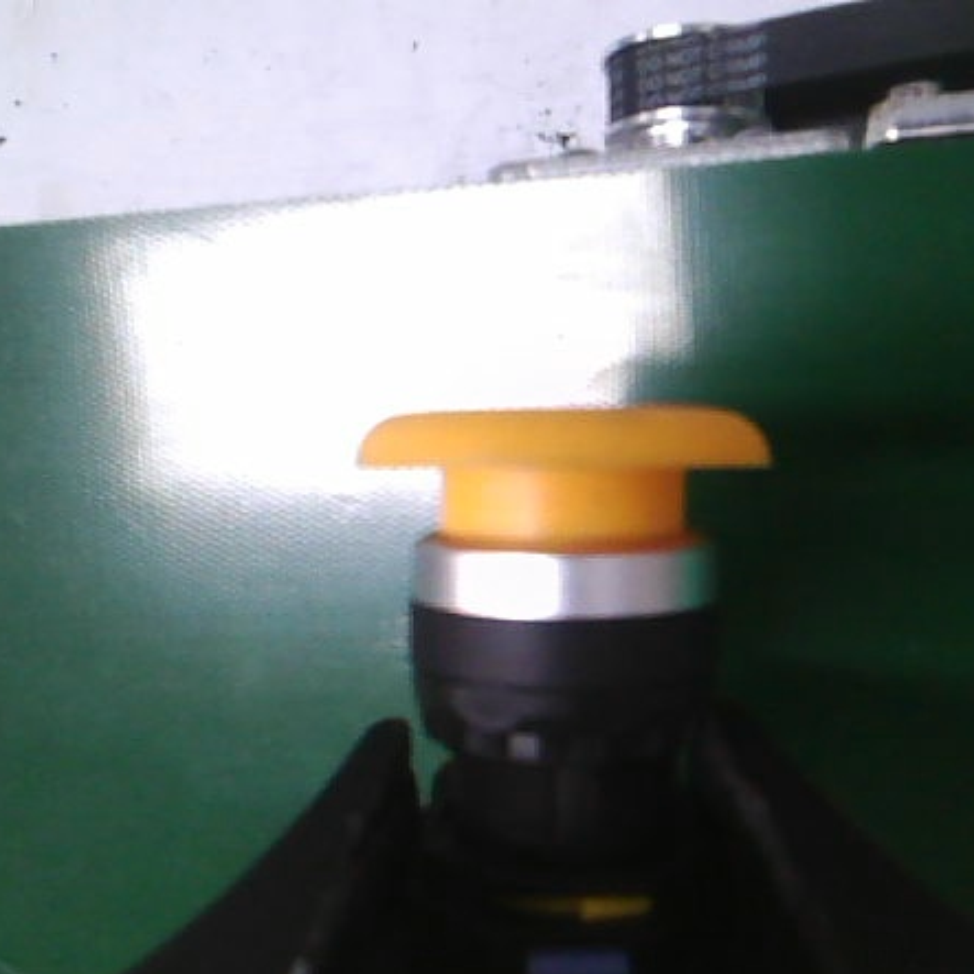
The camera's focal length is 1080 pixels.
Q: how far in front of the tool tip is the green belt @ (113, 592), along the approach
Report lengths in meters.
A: 0.052 m
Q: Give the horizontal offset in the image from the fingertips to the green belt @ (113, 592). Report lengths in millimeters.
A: 69 mm left
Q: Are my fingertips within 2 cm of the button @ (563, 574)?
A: no
